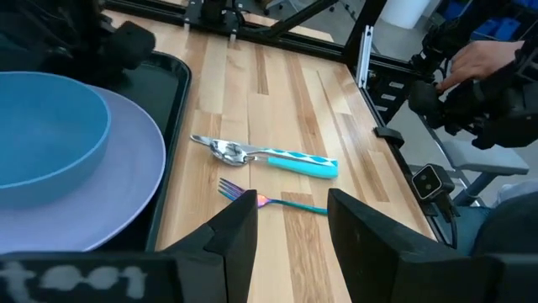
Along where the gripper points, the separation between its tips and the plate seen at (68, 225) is 12.7 centimeters.
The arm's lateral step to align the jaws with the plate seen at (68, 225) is 20.8 centimeters to the left.
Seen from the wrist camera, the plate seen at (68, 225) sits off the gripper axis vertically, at 10.0 centimeters down.
